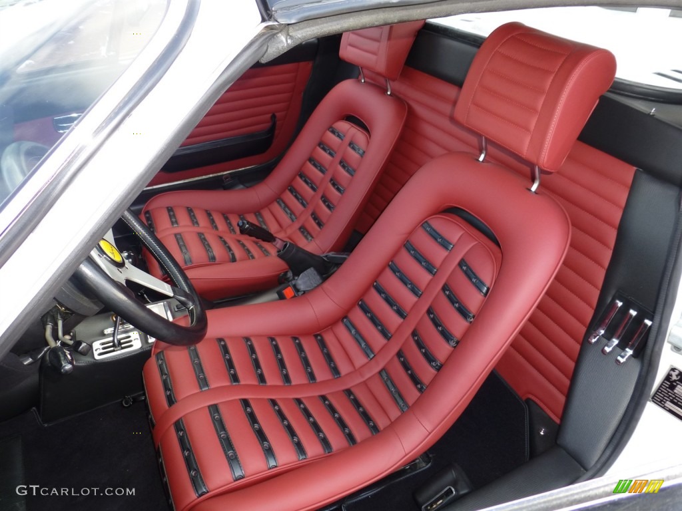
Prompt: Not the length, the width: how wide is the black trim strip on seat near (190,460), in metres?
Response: approximately 0.02 m

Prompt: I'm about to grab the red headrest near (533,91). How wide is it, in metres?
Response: approximately 0.26 m

